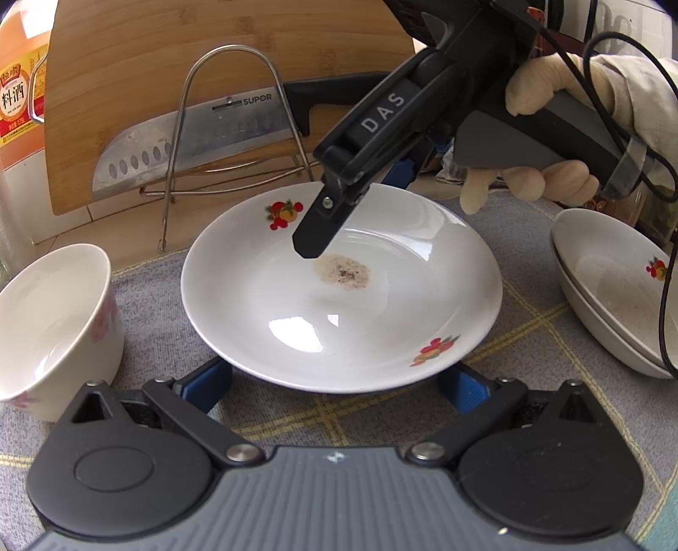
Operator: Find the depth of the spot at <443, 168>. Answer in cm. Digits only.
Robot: 32.8
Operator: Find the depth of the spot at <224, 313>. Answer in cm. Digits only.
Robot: 15.7
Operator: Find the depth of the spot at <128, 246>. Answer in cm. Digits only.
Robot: 23.7
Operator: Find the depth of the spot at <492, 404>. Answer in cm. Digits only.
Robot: 7.5
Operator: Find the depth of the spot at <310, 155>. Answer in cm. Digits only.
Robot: 26.4
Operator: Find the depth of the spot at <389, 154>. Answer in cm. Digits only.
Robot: 11.5
